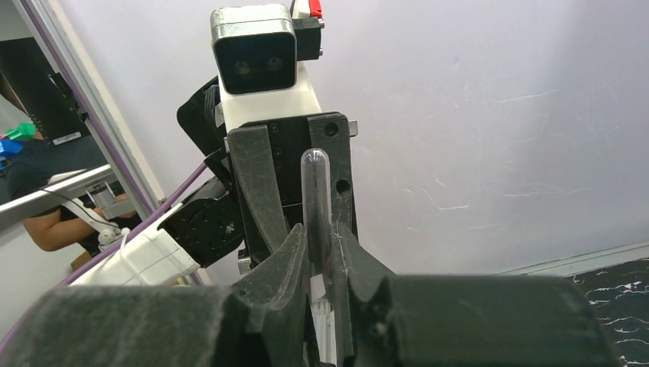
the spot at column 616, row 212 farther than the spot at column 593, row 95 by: 3.4 inches
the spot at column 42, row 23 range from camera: 20.5 inches
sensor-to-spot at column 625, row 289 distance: 21.3 inches
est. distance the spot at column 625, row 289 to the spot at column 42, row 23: 40.7 inches
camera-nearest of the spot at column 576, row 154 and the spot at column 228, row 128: The spot at column 228, row 128
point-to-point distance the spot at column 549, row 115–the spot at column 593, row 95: 3.0 inches
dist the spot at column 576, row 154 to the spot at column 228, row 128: 26.4 inches
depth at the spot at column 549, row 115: 23.0 inches
